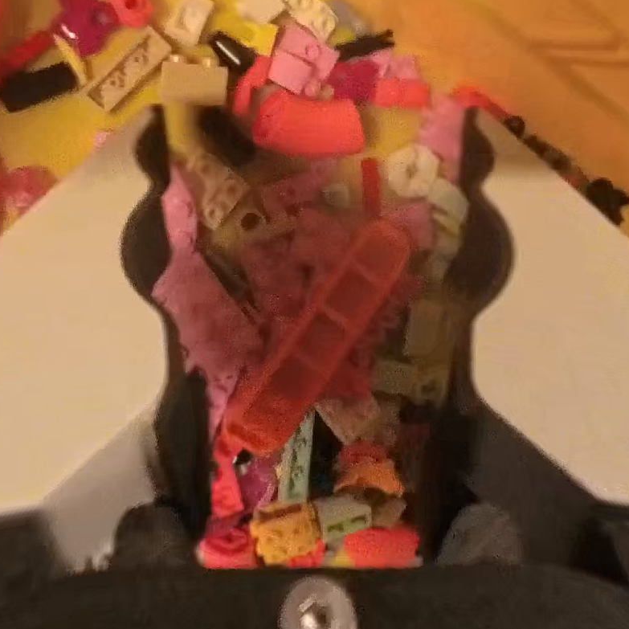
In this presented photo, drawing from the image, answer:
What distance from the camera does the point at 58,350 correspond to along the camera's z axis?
0.263ft

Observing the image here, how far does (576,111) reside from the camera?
154 mm

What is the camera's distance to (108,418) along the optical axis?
0.241 ft

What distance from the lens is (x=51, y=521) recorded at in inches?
2.64

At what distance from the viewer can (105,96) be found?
0.496ft

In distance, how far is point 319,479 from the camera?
0.216 meters

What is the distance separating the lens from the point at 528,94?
0.159 meters

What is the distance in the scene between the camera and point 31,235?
0.095 meters
